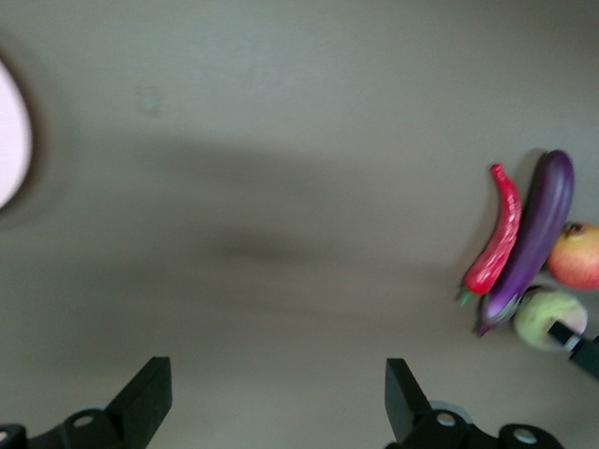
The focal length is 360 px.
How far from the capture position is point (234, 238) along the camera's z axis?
402 mm

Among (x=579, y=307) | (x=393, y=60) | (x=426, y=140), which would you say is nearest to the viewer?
(x=393, y=60)

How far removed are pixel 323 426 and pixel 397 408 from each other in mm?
430

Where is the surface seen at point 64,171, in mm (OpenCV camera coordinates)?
(-234, -56, 354)

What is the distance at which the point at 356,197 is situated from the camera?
408 millimetres

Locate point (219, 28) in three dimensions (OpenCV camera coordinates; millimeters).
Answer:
(-77, -187, 336)

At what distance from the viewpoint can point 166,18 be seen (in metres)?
0.33

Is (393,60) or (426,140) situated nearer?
(393,60)

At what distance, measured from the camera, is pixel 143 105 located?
1.137 feet

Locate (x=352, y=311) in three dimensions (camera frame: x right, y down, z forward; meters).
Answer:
(0.062, 0.103, 0.453)

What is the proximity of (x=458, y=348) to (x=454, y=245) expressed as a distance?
0.16 meters

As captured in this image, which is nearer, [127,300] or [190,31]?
[190,31]

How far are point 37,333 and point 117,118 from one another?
25.8cm

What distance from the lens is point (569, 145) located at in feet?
1.40

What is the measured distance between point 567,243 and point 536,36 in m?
0.24

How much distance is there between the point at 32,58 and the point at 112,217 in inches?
6.16

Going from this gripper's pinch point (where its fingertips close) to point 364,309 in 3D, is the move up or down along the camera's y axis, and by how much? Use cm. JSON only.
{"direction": "down", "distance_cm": 3.9}

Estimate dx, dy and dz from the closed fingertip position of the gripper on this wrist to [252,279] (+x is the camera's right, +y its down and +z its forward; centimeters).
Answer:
(-4.8, -0.4, 25.5)

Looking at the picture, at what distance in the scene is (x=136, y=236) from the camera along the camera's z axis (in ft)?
1.26

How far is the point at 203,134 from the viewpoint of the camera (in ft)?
1.19

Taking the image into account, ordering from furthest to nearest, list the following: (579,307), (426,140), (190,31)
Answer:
(579,307), (426,140), (190,31)

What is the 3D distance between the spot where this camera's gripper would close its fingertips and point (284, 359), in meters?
0.31

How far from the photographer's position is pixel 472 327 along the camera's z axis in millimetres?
491

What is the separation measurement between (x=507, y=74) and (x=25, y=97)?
48.2 centimetres

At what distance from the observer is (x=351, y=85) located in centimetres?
37.0

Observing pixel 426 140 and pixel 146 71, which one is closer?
pixel 146 71

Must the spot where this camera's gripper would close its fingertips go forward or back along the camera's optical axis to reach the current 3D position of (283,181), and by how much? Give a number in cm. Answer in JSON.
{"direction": "forward", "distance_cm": 22.5}
